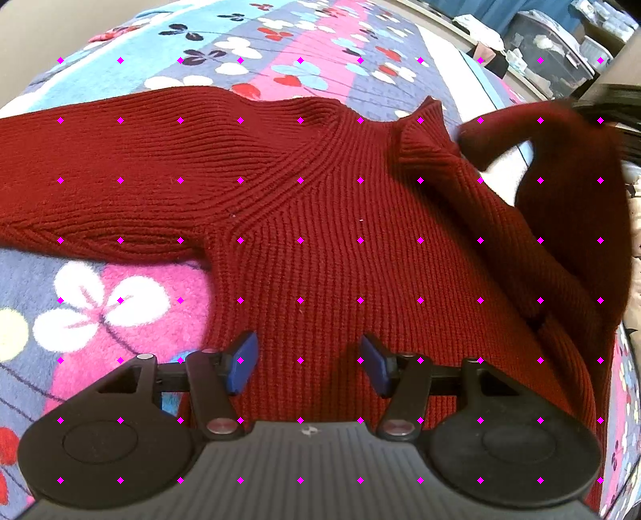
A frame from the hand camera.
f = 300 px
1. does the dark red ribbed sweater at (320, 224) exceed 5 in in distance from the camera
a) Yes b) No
a) Yes
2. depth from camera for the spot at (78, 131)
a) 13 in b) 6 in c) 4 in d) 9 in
b) 6 in
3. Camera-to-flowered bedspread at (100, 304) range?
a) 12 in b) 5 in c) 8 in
b) 5 in
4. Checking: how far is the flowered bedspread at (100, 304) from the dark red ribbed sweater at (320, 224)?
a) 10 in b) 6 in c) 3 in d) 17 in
b) 6 in
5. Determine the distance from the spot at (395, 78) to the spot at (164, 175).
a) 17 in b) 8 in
a) 17 in
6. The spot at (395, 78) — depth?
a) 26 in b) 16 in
b) 16 in
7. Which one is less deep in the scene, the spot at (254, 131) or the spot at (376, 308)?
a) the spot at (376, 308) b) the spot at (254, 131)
a) the spot at (376, 308)
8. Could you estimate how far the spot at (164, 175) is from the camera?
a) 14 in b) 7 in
b) 7 in
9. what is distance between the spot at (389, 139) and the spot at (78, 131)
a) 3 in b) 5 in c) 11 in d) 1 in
c) 11 in
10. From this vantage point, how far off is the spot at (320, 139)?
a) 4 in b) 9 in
b) 9 in
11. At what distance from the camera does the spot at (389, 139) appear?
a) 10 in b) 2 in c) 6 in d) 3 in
a) 10 in
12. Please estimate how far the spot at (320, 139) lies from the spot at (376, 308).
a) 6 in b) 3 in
a) 6 in
